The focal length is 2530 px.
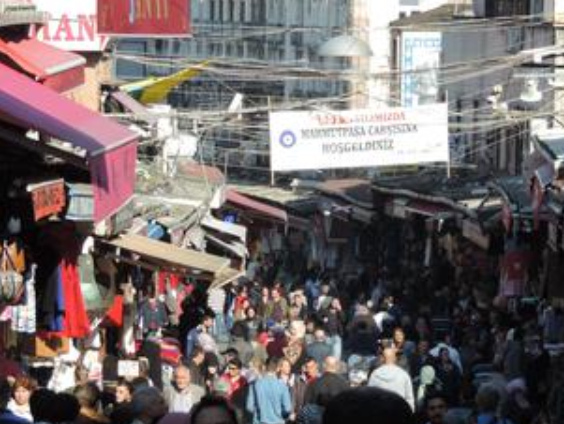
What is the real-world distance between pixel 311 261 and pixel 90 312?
147 feet

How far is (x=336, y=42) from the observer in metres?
67.5

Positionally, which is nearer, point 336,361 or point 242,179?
point 336,361

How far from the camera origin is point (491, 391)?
52.9ft

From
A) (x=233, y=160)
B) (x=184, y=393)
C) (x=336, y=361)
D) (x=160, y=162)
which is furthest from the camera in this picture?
(x=233, y=160)

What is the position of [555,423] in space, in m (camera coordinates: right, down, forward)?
(2.44, 1.88, 22.47)

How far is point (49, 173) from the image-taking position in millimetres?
20518

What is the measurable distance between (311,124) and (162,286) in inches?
168

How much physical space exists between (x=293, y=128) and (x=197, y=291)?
3135mm

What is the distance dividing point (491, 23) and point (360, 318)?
23.2 m

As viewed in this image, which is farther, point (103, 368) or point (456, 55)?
point (456, 55)

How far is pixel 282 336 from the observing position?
34.4m

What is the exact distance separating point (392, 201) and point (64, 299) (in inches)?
1215

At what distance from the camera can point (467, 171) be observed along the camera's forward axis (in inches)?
2322

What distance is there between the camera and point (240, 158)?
78.2 metres

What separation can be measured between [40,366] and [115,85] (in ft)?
44.7

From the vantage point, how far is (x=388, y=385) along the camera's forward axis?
21.2 meters

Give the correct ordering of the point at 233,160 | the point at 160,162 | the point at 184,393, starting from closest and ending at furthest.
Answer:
the point at 184,393 < the point at 160,162 < the point at 233,160

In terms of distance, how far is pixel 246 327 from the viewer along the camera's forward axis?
4114cm

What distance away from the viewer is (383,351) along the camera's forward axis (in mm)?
23346

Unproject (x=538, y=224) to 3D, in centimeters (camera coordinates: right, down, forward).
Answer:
(363, 17, 3573)

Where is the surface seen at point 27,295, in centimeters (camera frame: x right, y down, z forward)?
(-215, 71, 2141)

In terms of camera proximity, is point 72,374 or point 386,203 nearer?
point 72,374
